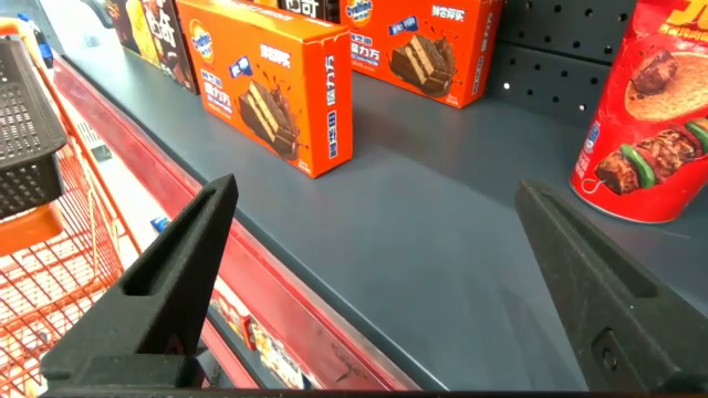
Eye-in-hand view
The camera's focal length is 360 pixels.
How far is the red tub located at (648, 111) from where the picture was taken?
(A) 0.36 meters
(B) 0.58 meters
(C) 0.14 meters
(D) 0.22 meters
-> D
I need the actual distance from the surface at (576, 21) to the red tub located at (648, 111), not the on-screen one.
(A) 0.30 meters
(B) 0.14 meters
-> B
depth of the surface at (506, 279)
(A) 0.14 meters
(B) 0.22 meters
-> B
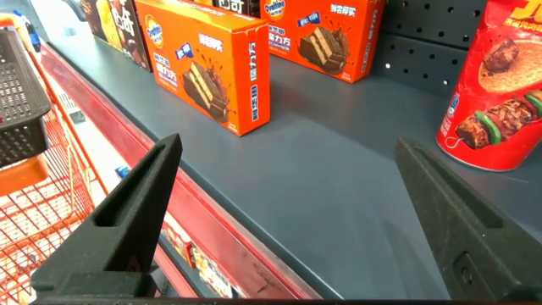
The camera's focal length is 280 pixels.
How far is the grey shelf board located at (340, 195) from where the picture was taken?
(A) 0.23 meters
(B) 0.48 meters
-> A
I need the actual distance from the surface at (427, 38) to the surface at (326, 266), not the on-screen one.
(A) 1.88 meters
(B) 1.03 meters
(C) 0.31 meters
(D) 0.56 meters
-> C
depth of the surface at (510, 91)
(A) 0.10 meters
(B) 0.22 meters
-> B
